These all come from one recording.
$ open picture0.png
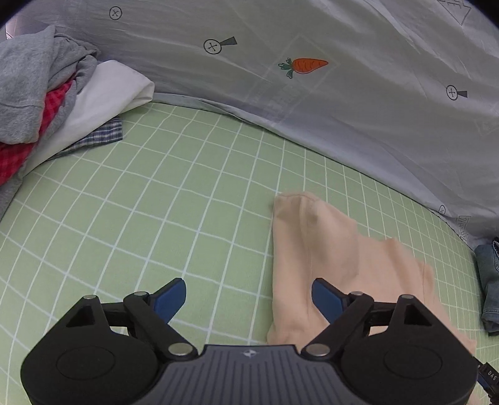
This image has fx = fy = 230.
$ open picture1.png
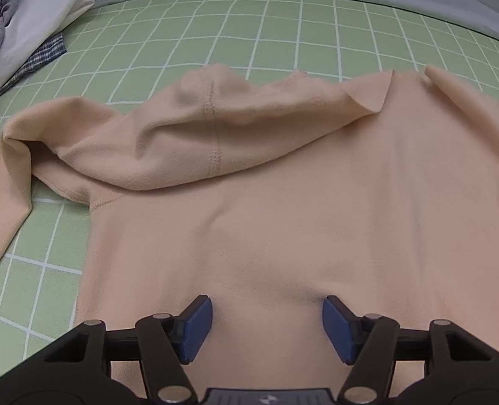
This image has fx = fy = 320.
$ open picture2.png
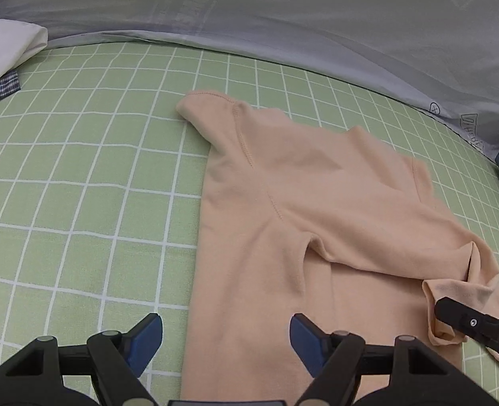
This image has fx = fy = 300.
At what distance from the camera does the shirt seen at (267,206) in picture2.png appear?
9.0 inches.

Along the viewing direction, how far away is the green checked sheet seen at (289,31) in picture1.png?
Approximately 10.8 inches.

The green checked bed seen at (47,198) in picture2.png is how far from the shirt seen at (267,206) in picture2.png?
Somewhere around 7.2 inches.

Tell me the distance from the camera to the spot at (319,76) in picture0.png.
I'd estimate 11.5 inches.

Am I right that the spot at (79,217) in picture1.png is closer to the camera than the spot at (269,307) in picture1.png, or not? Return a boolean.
false

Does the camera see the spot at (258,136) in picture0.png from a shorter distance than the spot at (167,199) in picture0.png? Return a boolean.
false

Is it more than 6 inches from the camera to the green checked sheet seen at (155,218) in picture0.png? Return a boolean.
true

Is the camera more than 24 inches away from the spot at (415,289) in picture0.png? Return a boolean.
false

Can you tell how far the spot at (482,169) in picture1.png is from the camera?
The spot at (482,169) in picture1.png sits about 7.4 inches away.

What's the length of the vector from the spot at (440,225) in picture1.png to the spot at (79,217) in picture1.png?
Roughly 9.3 inches in a straight line.

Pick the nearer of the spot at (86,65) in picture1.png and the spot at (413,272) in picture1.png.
The spot at (413,272) in picture1.png.

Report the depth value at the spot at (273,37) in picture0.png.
About 9.5 inches from the camera.

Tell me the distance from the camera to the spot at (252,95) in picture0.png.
About 13.1 inches.

